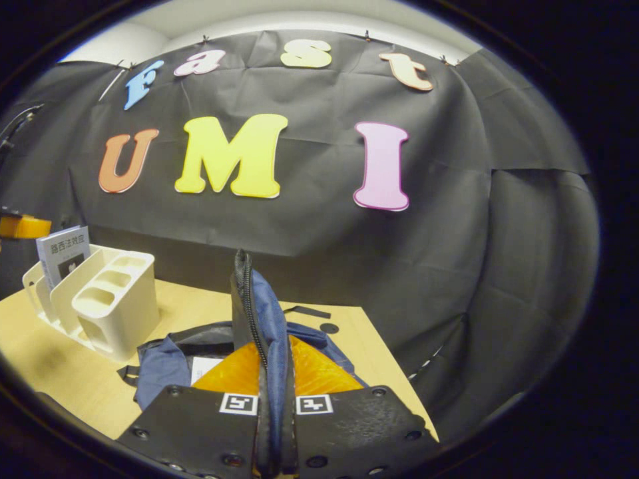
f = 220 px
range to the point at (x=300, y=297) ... 69.1 centimetres
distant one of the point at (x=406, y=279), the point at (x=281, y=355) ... The point at (x=406, y=279)
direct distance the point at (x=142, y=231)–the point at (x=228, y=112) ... 56.7 centimetres
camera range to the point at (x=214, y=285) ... 64.8 centimetres
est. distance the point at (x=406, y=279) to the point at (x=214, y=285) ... 63.3 centimetres
